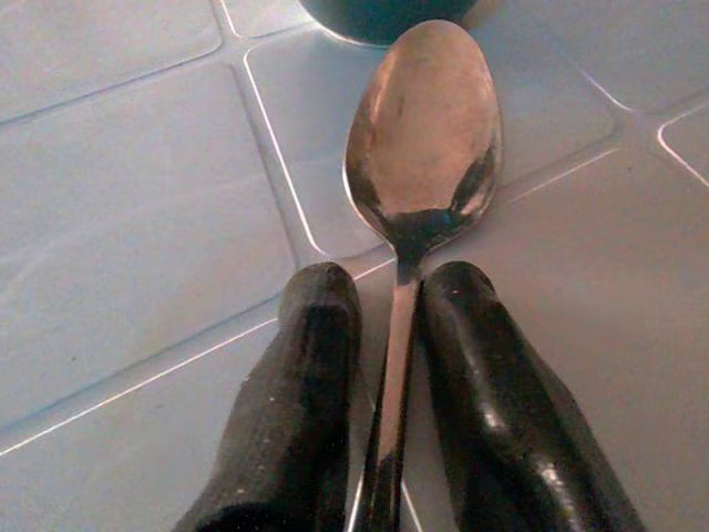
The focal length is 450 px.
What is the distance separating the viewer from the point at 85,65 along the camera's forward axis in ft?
0.500

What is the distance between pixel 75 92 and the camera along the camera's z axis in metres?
0.147

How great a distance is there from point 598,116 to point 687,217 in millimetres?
39

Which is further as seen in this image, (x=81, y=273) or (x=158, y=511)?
(x=81, y=273)

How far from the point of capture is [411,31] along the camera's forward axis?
132 mm

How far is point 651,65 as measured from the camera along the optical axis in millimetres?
140

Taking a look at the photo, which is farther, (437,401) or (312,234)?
(312,234)

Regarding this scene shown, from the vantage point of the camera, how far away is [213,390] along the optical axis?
9.8 centimetres

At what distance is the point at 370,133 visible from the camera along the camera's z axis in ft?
0.394

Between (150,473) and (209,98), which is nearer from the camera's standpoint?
(150,473)

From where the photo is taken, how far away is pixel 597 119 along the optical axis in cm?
13.0

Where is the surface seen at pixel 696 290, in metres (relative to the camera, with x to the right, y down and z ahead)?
(0.082, 0.007, 0.104)

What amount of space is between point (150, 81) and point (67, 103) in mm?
28

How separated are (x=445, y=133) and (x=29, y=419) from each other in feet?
0.396

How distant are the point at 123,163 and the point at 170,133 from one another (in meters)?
0.016

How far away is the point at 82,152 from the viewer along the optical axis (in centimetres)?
13.5

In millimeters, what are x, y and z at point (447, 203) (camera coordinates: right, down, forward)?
(24, -15, 114)

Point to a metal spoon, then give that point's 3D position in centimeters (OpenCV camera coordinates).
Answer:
(424, 143), at (1.9, -3.1, 11.7)
